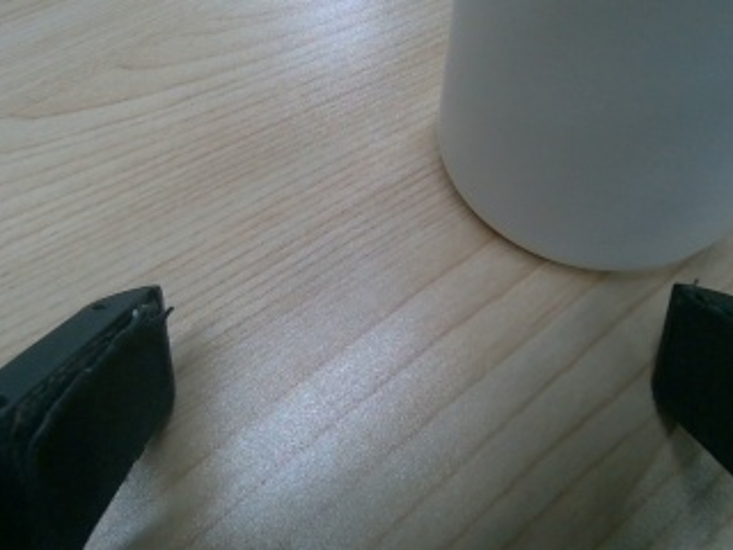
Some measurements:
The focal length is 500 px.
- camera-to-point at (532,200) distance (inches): 4.0
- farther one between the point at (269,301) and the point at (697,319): point at (269,301)
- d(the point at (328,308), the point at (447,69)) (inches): 2.3
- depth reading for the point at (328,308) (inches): 4.3
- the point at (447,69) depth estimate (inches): 4.2
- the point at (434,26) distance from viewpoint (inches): 5.9
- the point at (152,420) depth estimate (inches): 3.2
